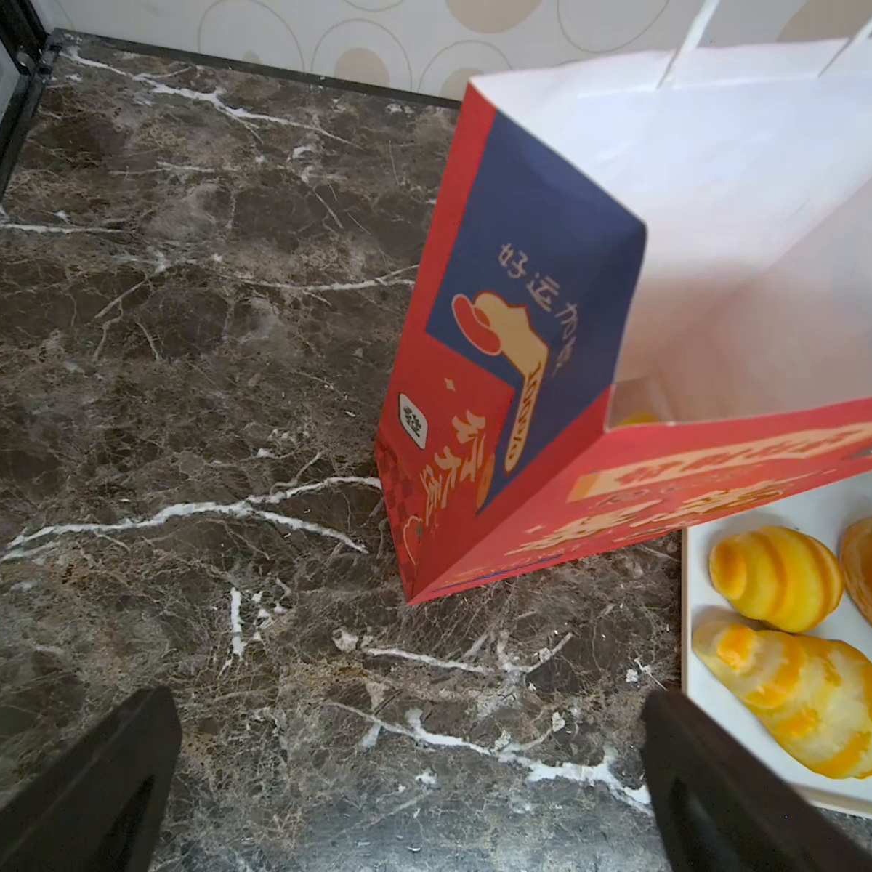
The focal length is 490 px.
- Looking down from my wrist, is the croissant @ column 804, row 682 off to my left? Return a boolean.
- False
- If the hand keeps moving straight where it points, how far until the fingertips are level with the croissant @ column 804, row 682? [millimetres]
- 153 mm more.
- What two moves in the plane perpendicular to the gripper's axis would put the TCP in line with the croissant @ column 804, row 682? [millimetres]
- The gripper should go 259 mm right and 192 mm down.
